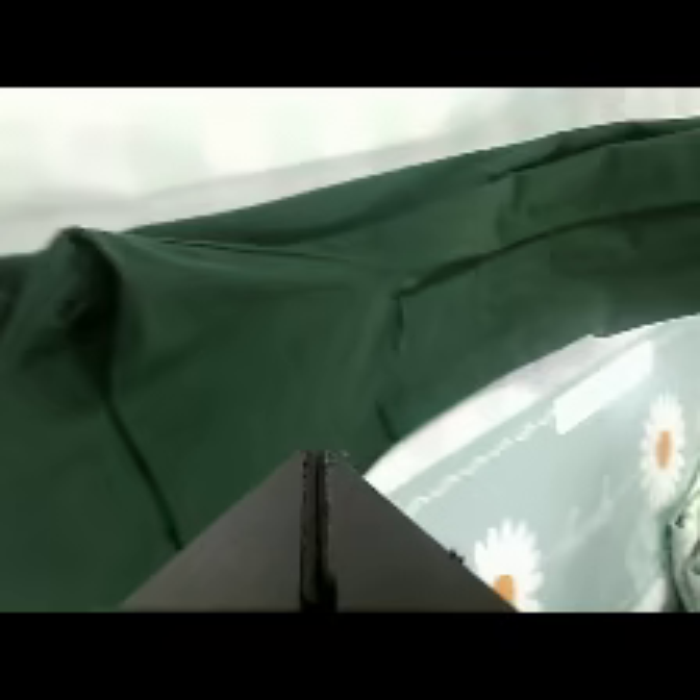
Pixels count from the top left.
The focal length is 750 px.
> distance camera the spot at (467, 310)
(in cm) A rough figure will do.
49 centimetres.
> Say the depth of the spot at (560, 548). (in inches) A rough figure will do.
24 inches.
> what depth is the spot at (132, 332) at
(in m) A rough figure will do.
0.32 metres.
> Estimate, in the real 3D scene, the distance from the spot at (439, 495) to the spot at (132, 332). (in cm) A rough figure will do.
25 centimetres.
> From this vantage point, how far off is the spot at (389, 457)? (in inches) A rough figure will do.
18 inches.
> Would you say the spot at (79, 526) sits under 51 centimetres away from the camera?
Yep.
